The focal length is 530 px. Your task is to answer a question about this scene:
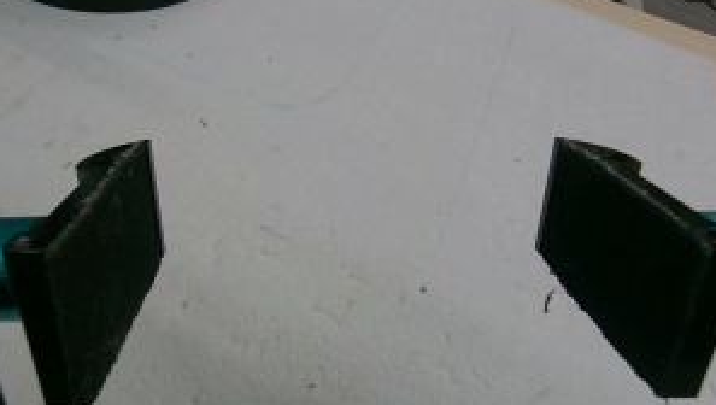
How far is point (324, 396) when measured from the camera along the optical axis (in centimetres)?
16.6

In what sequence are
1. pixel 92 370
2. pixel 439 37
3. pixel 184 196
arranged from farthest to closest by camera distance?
pixel 439 37
pixel 184 196
pixel 92 370

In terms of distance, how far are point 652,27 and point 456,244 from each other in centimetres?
28.5

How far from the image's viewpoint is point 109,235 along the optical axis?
0.082 meters

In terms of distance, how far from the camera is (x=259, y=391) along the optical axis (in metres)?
0.162

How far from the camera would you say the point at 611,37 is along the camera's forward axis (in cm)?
34.4

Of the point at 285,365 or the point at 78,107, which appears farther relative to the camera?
the point at 78,107

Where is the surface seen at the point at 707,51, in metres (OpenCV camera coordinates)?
(0.244, -0.106, 0.391)

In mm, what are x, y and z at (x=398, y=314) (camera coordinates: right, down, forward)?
(14, 40, 190)

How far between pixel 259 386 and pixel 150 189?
8.8 cm

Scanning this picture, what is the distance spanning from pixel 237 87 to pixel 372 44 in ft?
0.280

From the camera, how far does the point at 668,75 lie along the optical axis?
32.8 centimetres

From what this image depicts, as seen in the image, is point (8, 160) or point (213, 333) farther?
point (8, 160)

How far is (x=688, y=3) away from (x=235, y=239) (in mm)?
2135

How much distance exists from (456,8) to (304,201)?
189mm

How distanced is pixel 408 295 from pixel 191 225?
0.085 metres

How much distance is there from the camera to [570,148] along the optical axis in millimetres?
107

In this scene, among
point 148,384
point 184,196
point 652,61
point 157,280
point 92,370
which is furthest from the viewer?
point 652,61

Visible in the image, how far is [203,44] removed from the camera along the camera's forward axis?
26.4 cm

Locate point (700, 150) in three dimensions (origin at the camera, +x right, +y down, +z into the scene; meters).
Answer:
(0.175, -0.027, 0.286)

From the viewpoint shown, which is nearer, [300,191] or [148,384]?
[148,384]

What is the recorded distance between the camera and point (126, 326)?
3.47 inches

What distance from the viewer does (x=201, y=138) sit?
22.4 centimetres
